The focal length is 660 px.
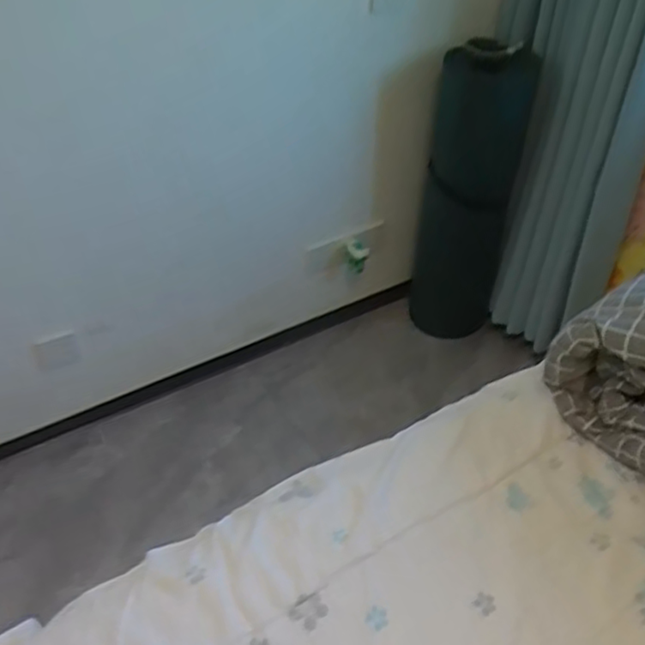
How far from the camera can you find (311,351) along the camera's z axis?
1.969 m

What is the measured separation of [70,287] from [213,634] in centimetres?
81.3

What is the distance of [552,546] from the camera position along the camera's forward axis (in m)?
0.904

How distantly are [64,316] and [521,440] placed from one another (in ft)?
3.152

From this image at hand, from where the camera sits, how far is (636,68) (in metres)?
1.401

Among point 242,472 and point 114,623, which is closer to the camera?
point 114,623

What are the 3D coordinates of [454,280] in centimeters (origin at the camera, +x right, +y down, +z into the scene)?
(40.0, -12.9, 200.6)

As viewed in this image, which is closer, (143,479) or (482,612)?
(482,612)

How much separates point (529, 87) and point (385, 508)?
120.5 cm

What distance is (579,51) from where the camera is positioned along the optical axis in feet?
4.970

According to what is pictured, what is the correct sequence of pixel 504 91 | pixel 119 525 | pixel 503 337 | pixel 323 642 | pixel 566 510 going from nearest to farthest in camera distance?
pixel 323 642 < pixel 566 510 < pixel 119 525 < pixel 504 91 < pixel 503 337

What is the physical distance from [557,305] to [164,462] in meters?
1.117

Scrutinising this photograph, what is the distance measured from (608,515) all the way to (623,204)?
93.4 cm

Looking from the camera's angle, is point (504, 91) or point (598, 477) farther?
point (504, 91)

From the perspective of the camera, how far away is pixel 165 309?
1593 mm

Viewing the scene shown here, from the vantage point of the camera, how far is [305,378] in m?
1.909

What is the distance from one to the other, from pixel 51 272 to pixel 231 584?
2.426 ft

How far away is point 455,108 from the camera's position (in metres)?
1.659

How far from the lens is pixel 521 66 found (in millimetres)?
1618

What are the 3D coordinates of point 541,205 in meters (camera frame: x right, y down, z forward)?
(0.564, -0.301, 1.702)

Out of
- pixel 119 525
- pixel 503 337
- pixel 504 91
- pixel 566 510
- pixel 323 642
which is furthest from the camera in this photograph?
pixel 503 337

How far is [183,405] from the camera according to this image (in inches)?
68.77

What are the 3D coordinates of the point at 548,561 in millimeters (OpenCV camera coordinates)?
(304, 321, 888)
